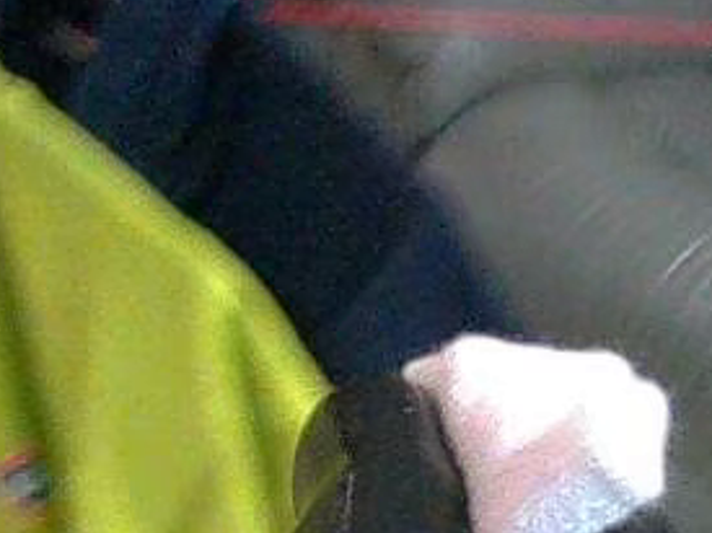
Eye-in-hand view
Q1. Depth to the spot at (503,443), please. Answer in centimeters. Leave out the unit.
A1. 7.2

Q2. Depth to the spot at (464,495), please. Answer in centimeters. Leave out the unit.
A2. 7.1

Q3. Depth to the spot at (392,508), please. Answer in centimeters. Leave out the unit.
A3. 6.7

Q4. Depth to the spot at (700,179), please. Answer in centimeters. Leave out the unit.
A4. 85.7

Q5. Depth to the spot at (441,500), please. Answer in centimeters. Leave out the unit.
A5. 6.8

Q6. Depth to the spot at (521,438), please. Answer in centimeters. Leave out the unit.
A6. 7.1

